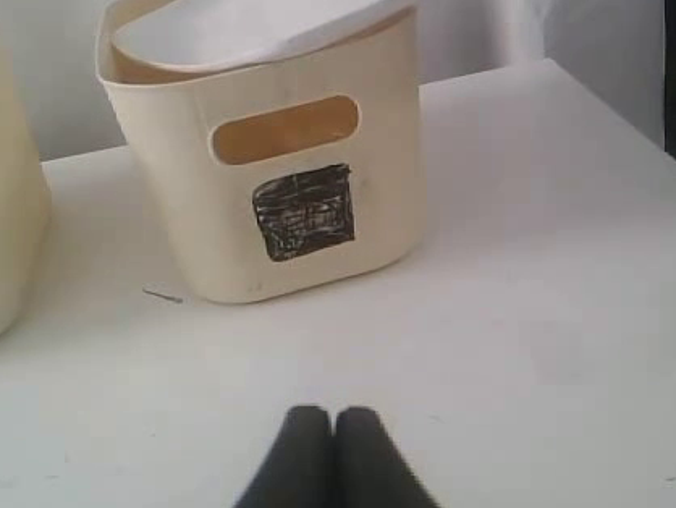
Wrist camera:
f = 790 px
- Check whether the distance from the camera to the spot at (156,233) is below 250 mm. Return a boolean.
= False
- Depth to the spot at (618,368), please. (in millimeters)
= 392
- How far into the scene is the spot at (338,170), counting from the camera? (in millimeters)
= 439
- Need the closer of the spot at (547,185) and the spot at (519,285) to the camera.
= spot at (519,285)
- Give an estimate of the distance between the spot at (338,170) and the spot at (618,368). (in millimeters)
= 176
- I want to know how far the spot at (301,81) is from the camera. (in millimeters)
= 401
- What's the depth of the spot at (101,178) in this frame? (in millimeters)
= 669
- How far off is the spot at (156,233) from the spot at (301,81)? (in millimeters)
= 219
